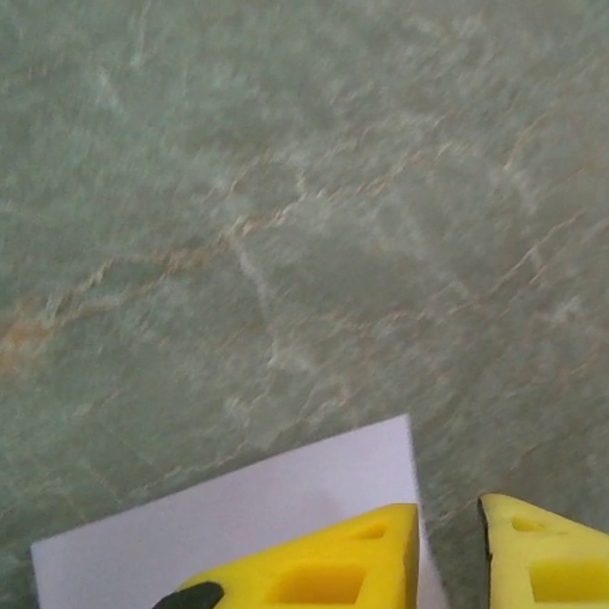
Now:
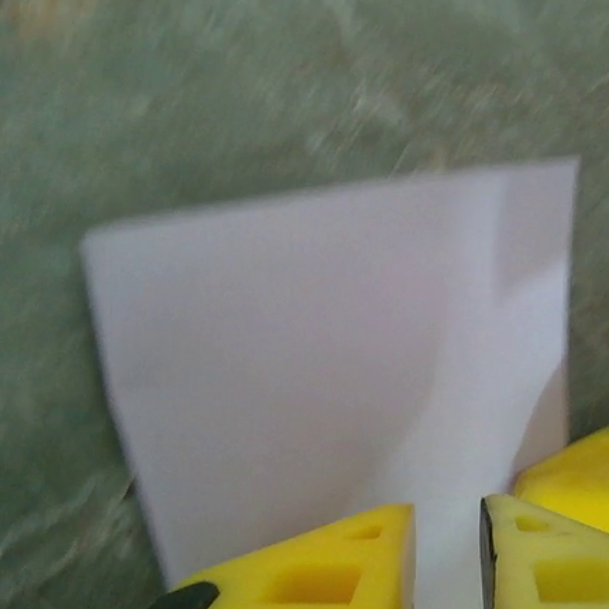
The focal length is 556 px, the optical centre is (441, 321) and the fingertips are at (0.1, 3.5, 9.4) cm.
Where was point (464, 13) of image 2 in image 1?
[371, 254]
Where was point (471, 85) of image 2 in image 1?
[376, 317]
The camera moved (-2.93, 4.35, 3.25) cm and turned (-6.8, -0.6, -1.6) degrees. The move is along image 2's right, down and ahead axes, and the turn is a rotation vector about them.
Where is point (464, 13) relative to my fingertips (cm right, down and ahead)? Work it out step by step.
Same point in image 1: (371, 254)
Lens distortion: small
With the camera's turn undone = (371, 254) rotated by (6.8, 0.6, 1.6) degrees = (378, 184)
Disparity in y = 184 − 13 = 171 px
Pixels from centre = 184 − 321 = -137 px
Depth = (focal length × move down − pixels from centre × move ahead) / disparity = (556 × 4.35 − (-137) × 3.25) / 171 = (2418.6 − (-445.25)) / 171 = 2863.85 / 171 = 16.7 cm
Right of the camera = (x − centre x) × depth / focal length = (464 − 441) × 16.7 / 556 = 0.7 cm
Down from the camera = (y − centre y) × depth / focal length = (13 − 321) × 16.7 / 556 = -9.3 cm
Offset = (right, down, depth) − fingertips = (0.7, -9.3, 16.7) − (0.1, 3.5, 9.4) = (0.6, -12.8, 7.3) cm
Between the fingers? no
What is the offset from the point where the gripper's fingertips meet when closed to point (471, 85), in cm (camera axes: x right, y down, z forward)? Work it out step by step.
Same point in image 1: (376, 317)
Lens distortion: small
With the camera's turn undone = (376, 317) rotated by (6.8, 0.6, 1.6) degrees = (382, 249)
Disparity in y = 249 − 85 = 164 px
Pixels from centre = 249 − 321 = -72 px
Depth = (focal length × move down − pixels from centre × move ahead) / disparity = (556 × 4.35 − (-72) × 3.25) / 164 = (2418.6 − (-234)) / 164 = 2652.6 / 164 = 16.2 cm
Right of the camera = (x − centre x) × depth / focal length = (471 − 441) × 16.2 / 556 = 0.9 cm
Down from the camera = (y − centre y) × depth / focal length = (85 − 321) × 16.2 / 556 = -6.9 cm
Offset = (right, down, depth) − fingertips = (0.9, -6.9, 16.2) − (0.1, 3.5, 9.4) = (0.8, -10.4, 6.8) cm
Between the fingers? no
